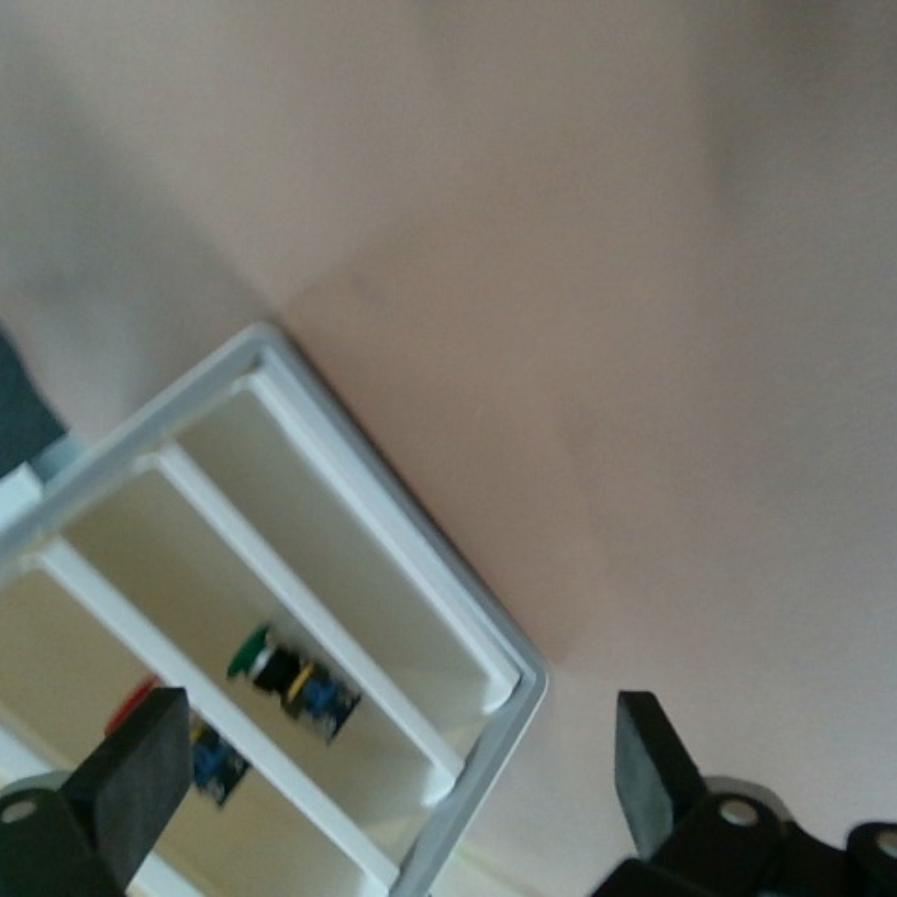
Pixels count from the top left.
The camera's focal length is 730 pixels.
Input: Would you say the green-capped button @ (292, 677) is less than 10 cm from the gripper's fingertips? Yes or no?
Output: no
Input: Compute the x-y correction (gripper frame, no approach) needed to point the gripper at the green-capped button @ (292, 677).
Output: left by 8.5 cm, down by 9.5 cm
